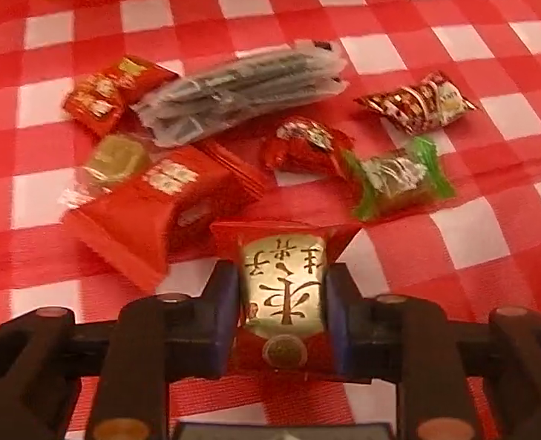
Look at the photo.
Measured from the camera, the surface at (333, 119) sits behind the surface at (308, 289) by 99 mm.
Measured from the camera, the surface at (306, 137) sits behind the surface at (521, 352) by 136 mm.
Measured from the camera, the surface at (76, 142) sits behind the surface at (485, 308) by 35 mm.
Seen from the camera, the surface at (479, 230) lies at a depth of 216 mm.
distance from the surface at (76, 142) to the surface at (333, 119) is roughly 117 mm
